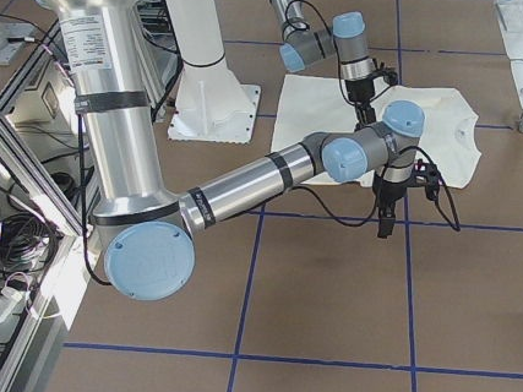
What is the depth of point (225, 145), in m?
1.394
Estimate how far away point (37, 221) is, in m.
2.027
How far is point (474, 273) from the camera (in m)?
1.146
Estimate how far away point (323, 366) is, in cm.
100.4
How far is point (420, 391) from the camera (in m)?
0.976
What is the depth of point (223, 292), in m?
1.113
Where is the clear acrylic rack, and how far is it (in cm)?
(519, 14), 197.6 cm
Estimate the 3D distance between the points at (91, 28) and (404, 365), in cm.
84.9
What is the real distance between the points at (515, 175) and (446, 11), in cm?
90.8
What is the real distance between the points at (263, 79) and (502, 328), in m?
1.117
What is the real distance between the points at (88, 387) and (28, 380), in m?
1.094
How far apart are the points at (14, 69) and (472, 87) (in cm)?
164.5
